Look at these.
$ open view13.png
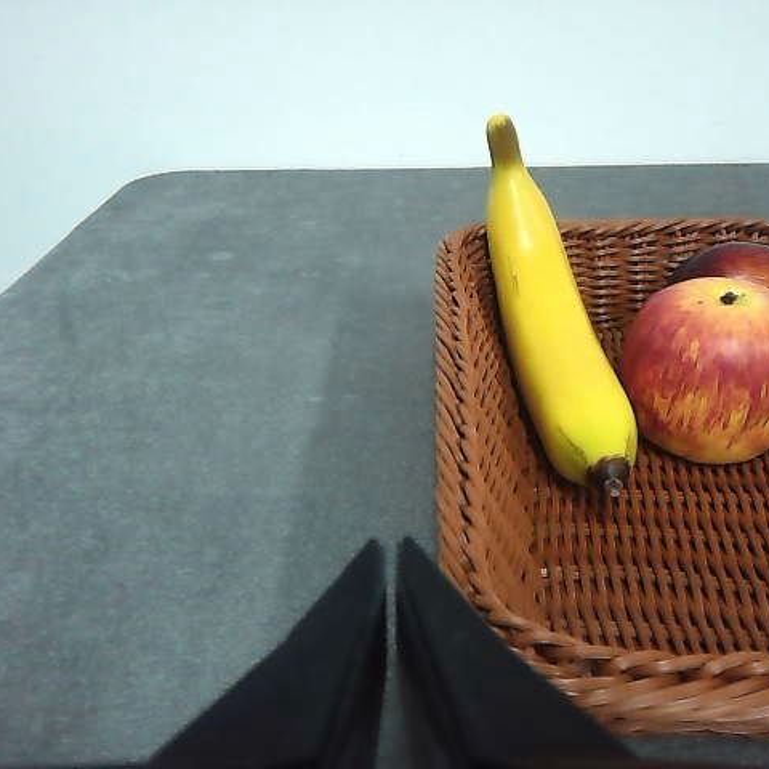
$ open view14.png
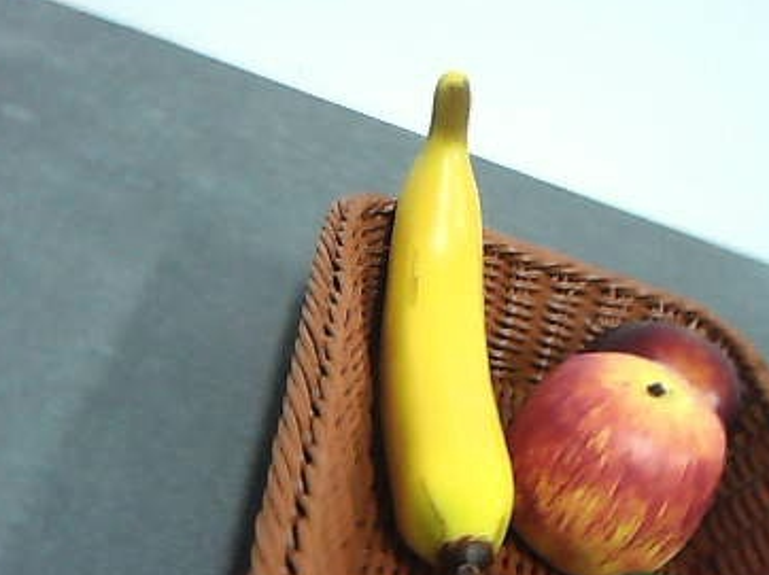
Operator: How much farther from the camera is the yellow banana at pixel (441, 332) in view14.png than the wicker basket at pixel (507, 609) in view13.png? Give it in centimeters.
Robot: 15.3 cm.
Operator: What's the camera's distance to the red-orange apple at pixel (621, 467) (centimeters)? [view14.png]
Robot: 29.7 cm.
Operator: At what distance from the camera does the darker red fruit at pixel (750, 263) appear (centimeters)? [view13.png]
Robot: 32.9 cm.
